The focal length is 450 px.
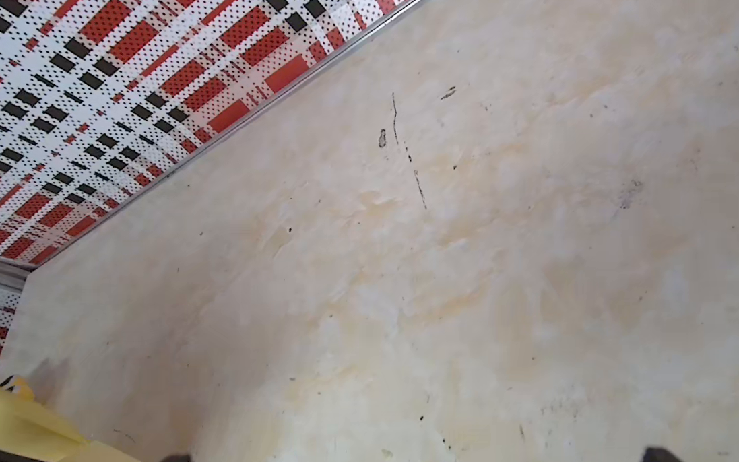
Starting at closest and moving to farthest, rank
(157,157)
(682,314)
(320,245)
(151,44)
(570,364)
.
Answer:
(682,314)
(570,364)
(320,245)
(151,44)
(157,157)

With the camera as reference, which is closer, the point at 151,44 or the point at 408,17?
the point at 408,17

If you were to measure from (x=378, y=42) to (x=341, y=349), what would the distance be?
12.75 inches

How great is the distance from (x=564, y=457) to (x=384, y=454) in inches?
4.73

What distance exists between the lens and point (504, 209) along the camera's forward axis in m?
0.329

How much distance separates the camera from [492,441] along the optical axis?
0.890ft

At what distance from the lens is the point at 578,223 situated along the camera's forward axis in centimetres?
29.1

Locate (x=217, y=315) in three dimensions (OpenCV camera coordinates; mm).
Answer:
(-153, 81, 484)

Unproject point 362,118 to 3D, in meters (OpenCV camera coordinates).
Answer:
(-0.004, -0.110, 0.473)

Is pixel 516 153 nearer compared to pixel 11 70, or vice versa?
pixel 516 153

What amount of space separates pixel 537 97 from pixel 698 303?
0.612 feet

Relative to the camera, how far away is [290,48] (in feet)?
2.000

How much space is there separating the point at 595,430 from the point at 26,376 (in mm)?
755

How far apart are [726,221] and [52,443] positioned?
45.1cm

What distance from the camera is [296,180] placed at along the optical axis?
49.9 centimetres

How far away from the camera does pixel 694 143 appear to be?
26.6 cm

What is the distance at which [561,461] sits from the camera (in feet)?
0.804

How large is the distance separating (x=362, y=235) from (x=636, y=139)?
0.226 meters

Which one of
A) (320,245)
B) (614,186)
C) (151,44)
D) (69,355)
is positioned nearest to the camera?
(614,186)

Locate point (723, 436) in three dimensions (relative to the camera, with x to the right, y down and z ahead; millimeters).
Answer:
(172, 94, 207)

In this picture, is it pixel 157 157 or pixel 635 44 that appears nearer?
pixel 635 44

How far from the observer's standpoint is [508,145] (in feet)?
1.148

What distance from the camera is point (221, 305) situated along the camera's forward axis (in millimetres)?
488
